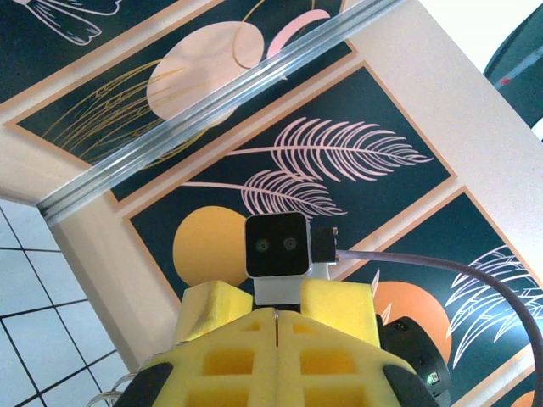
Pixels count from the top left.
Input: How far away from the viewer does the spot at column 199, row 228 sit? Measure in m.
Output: 0.692
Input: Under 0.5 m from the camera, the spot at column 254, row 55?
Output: no
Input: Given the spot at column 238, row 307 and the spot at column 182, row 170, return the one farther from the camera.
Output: spot at column 182, row 170
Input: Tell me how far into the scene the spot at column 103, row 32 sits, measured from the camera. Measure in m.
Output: 0.421
